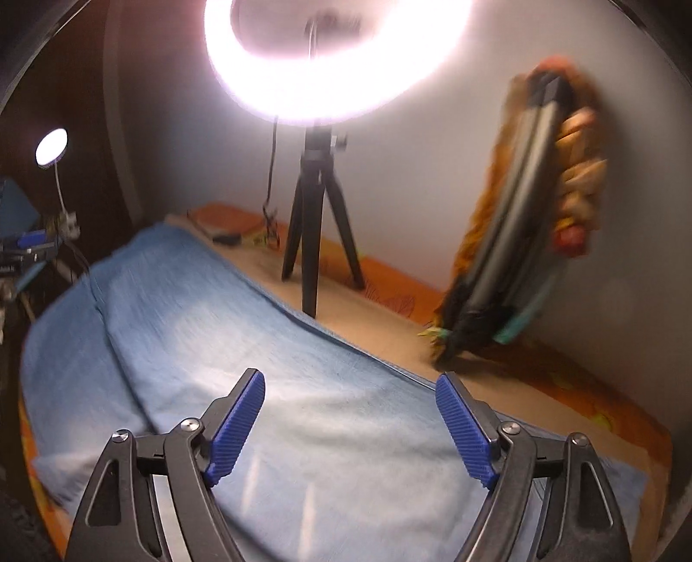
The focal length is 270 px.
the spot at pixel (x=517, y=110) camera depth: 0.15 m
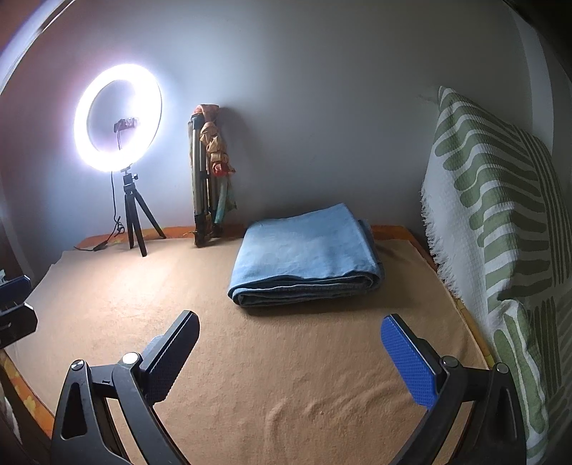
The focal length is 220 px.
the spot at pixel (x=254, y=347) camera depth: 0.27 m
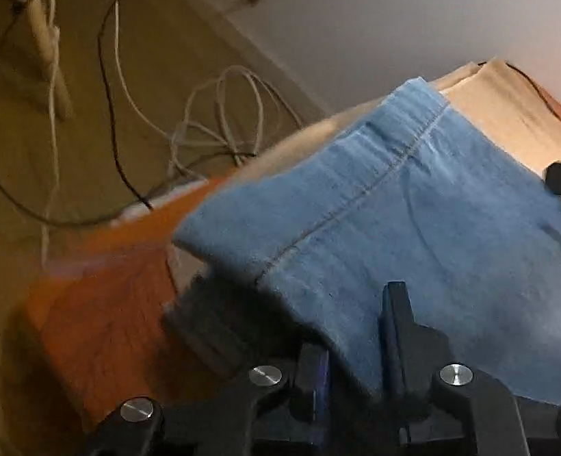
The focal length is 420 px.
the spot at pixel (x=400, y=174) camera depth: 0.18 m
